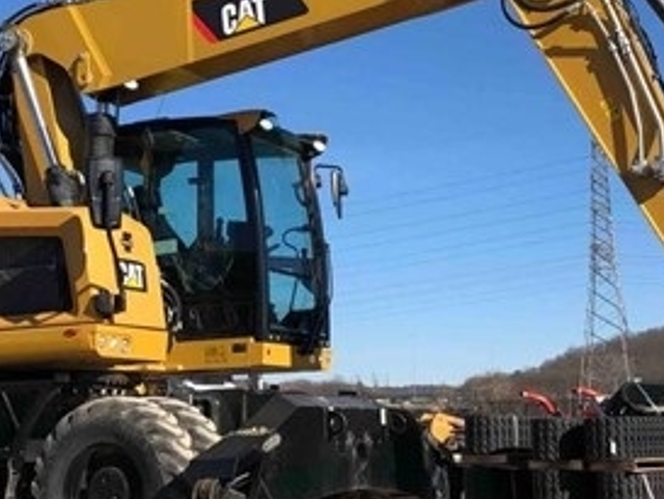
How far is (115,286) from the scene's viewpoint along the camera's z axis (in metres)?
9.52

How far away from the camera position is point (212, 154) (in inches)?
405

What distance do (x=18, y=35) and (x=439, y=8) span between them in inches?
141

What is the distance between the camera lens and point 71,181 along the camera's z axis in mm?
10348

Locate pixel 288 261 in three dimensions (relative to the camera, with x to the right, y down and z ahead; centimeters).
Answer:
(-34, 9, 1024)

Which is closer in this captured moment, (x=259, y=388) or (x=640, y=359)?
(x=259, y=388)

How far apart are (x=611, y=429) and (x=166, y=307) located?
705cm

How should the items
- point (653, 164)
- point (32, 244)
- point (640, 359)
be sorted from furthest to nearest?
point (640, 359)
point (32, 244)
point (653, 164)

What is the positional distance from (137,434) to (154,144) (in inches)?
104

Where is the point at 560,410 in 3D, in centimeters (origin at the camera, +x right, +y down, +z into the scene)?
(429, 301, 2492)

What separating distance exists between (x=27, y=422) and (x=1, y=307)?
881mm

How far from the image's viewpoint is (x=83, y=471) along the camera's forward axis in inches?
360

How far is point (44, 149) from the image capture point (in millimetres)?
10523

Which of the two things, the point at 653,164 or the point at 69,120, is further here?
the point at 69,120

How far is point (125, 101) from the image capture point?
10744mm

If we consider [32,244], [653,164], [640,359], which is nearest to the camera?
[653,164]

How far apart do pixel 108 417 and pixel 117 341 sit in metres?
0.63

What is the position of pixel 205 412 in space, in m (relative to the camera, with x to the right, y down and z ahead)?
(-0.92, 1.18, 9.60)

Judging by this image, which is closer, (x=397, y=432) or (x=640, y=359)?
(x=397, y=432)

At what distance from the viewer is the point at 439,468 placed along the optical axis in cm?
1063

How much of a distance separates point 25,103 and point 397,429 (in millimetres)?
3969

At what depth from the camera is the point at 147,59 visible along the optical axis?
10450 millimetres

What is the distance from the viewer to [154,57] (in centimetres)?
1042
